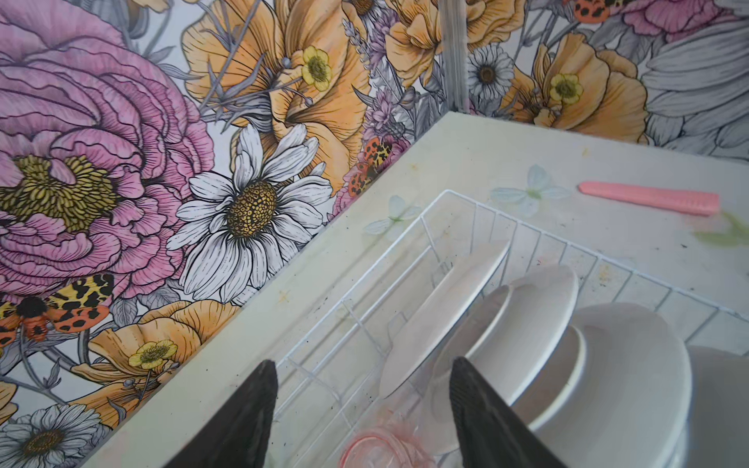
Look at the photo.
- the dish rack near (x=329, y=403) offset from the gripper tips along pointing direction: 0.154 metres
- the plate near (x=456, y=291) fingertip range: 0.149 metres
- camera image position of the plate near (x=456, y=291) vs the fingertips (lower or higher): Higher
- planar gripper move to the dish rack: Left: 0.046 metres / down: 0.270 metres
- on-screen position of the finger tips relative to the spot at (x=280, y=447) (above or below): Above
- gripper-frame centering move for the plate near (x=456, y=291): Right: 0.079 metres / down: 0.058 metres
